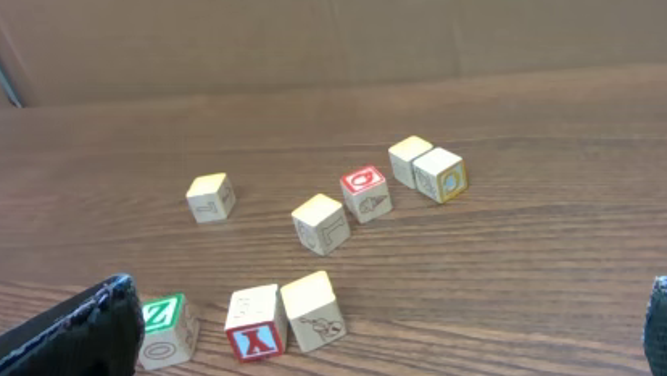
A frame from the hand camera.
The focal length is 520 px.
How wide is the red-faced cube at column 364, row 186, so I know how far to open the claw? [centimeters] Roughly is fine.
approximately 3cm
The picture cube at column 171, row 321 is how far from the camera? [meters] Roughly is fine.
approximately 0.32m
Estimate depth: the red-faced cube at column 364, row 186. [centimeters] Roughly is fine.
approximately 42cm
